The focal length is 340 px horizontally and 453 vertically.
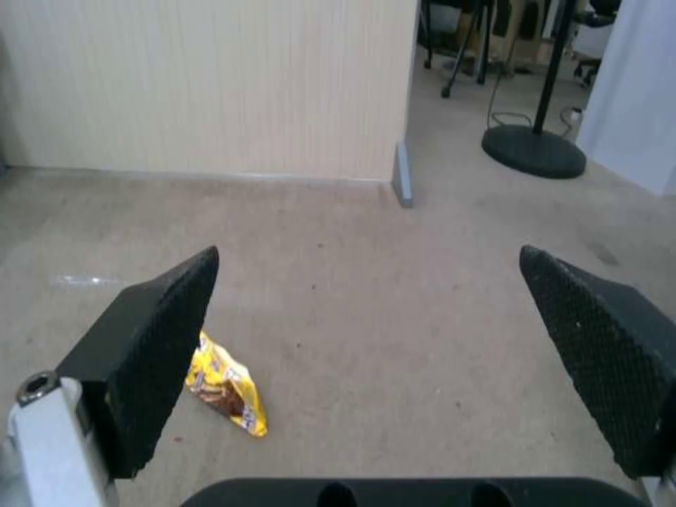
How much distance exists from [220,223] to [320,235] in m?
0.284

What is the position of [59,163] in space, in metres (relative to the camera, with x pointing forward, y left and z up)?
(1.152, 0.942, 0.234)

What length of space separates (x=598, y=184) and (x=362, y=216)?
0.993 meters

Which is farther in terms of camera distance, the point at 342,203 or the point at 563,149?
the point at 563,149

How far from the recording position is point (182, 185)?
3.628 feet

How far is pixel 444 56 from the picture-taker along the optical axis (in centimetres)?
304.2

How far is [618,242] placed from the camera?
1.020m

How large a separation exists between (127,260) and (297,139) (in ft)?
1.885

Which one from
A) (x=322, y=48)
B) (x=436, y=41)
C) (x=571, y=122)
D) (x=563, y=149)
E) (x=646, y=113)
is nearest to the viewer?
(x=322, y=48)

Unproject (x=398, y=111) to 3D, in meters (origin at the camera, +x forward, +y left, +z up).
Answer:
(1.108, -0.198, 0.350)

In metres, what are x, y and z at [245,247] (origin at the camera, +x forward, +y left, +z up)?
(0.887, 0.237, 0.015)

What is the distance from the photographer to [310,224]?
98.0cm

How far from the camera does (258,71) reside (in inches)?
40.83

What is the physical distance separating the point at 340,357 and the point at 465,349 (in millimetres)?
250

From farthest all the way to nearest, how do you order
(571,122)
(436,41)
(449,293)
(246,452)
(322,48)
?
(436,41) > (571,122) > (322,48) > (449,293) > (246,452)

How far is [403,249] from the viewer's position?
921 mm

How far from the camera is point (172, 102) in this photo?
1.073m

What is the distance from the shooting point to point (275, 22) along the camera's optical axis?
0.977 metres

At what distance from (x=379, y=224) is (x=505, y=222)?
1.332ft

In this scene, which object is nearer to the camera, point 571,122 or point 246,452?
point 246,452

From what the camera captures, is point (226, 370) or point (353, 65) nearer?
point (226, 370)

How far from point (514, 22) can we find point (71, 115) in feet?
11.007

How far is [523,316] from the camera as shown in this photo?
759mm
